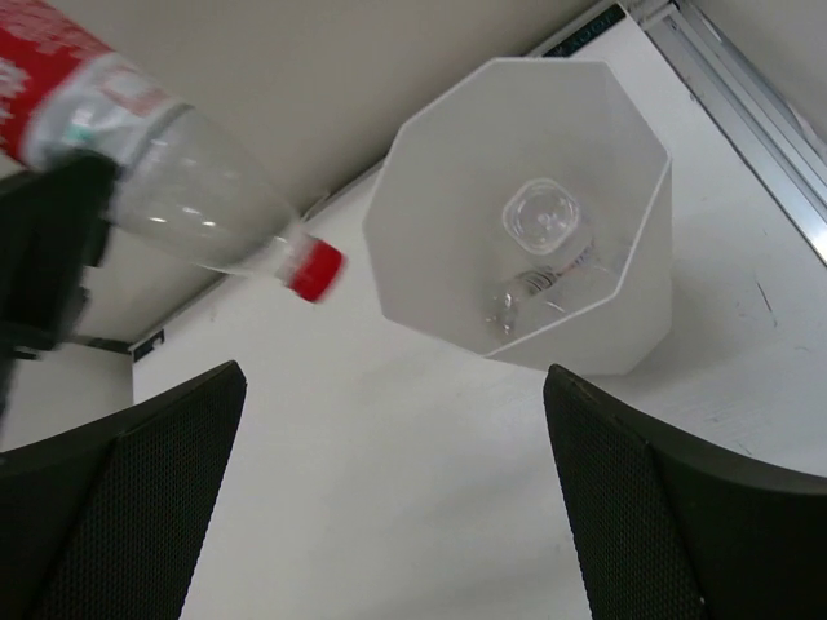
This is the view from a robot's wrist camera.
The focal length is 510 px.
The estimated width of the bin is 22cm.
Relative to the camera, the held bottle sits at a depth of 22cm.
